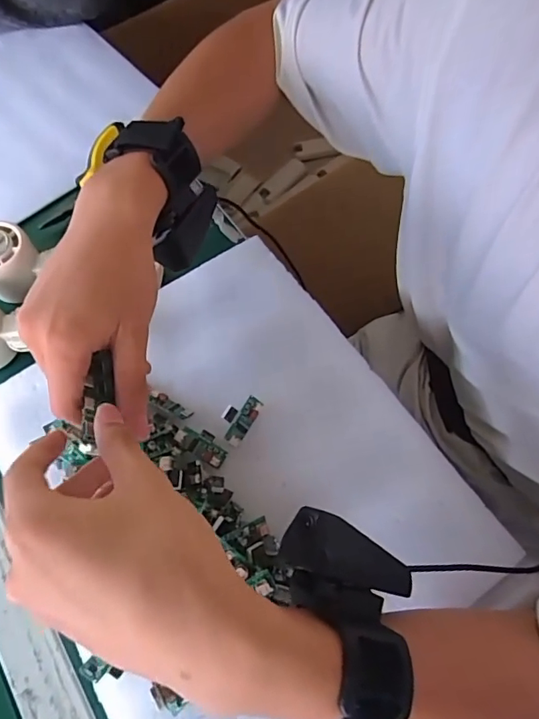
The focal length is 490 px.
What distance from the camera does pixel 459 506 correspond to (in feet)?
1.11

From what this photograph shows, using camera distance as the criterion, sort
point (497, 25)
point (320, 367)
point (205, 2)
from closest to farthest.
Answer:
point (497, 25)
point (320, 367)
point (205, 2)

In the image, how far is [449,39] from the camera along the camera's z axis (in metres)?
0.24

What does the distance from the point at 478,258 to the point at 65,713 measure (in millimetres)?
401

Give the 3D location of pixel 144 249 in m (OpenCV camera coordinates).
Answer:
(-0.076, -0.067, 0.294)

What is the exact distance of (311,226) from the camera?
1.900ft

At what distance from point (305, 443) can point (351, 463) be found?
0.118ft

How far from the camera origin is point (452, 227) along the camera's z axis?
307mm

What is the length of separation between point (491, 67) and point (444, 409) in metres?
0.32

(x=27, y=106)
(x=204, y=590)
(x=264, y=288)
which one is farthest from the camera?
(x=27, y=106)

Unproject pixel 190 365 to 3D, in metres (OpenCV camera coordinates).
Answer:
(-0.064, 0.005, 0.398)

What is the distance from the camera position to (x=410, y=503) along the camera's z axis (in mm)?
339

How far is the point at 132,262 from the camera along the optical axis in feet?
0.95

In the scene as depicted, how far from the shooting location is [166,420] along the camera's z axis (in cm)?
36.6

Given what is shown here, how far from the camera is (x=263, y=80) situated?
0.36 m

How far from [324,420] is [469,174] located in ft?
0.62

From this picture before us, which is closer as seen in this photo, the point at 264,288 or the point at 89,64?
the point at 264,288

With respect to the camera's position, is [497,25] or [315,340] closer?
[497,25]

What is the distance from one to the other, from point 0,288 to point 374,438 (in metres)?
0.34

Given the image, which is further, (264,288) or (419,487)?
(264,288)

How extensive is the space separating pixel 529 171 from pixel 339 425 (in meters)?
0.20

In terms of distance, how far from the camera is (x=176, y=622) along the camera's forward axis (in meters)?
0.18

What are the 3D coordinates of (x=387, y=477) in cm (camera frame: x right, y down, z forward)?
(8.4, 8.4, 34.7)
